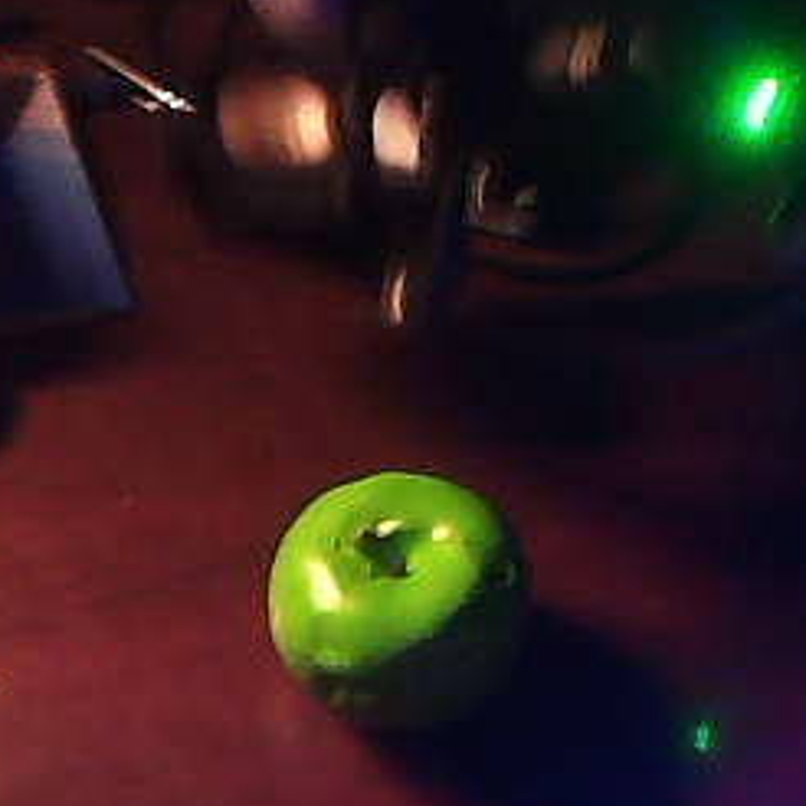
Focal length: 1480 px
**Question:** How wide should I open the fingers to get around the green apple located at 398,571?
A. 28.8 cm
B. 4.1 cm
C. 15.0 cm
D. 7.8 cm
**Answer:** D

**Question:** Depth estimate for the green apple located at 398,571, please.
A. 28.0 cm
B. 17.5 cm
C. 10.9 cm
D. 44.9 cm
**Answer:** D

